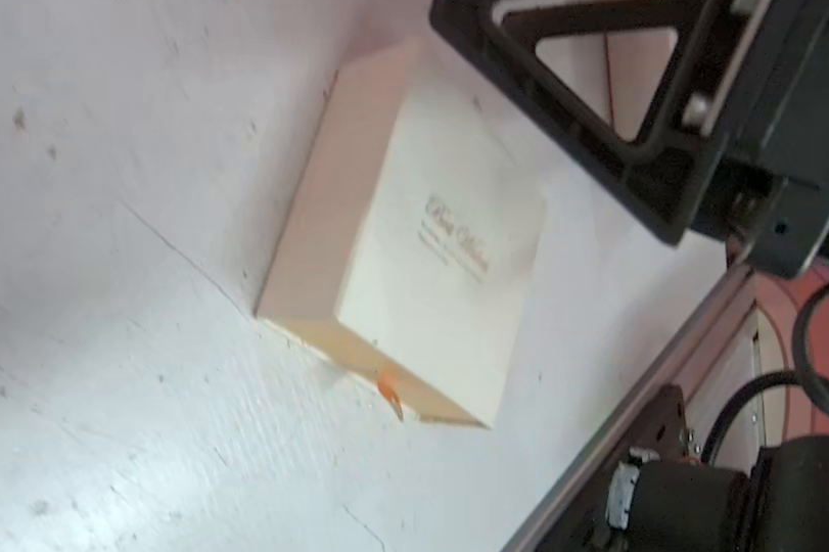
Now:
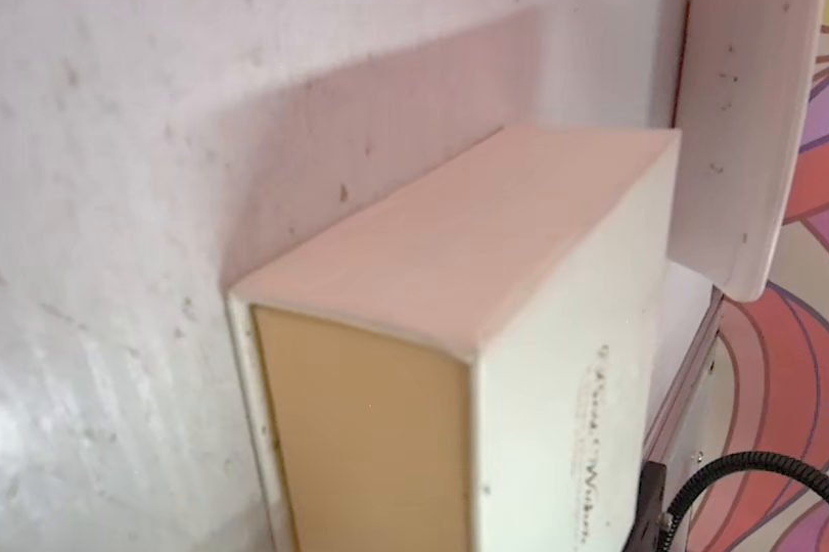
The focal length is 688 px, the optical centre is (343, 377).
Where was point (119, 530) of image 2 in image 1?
[229, 212]
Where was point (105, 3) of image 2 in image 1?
[217, 7]
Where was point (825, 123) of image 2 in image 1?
hidden
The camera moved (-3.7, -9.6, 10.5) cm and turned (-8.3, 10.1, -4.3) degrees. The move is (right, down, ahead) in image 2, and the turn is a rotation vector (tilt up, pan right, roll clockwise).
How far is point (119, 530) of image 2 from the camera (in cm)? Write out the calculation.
In image 1: (229, 212)
Lens distortion: small, but non-square pixels can throw off triangulation
Depth by eye ≈ 8.3 cm
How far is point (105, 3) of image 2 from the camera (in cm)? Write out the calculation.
In image 1: (217, 7)
Lens distortion: small, but non-square pixels can throw off triangulation
Depth by eye ≈ 6.6 cm
